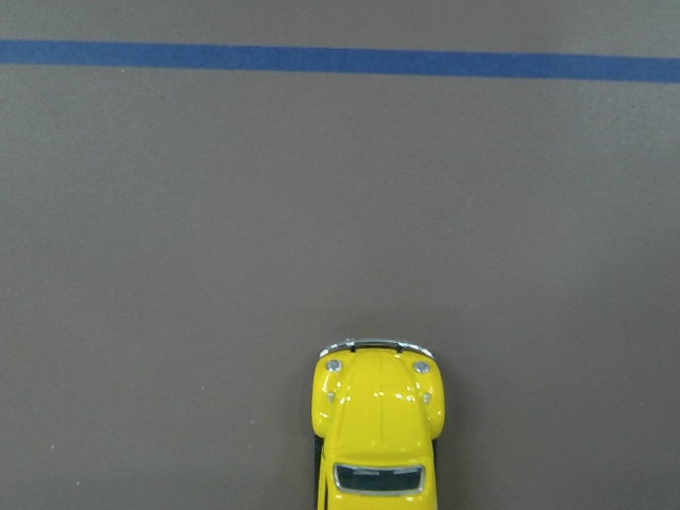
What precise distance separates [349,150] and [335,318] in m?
0.068

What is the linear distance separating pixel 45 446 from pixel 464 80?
22.5cm

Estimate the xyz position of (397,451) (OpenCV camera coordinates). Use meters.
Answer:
(0.019, 0.064, 0.163)

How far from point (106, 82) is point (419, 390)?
0.172 meters

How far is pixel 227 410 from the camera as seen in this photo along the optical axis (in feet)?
0.649

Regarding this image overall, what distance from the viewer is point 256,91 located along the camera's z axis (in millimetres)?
201

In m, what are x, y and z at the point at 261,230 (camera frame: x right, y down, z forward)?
(-0.032, -0.011, 0.200)

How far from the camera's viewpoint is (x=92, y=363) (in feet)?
0.649

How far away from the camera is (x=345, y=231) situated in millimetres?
200

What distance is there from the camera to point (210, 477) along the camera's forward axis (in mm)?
197

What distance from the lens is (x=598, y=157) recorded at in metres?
0.202

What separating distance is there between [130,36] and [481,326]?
0.608ft

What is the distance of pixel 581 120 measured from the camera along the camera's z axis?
0.662ft

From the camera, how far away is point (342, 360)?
183 mm

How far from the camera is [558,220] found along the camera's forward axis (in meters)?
0.201

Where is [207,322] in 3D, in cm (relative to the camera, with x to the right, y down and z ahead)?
(-5.3, 2.6, 19.9)

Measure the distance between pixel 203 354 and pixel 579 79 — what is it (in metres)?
0.190

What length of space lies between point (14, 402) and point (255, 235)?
0.118m
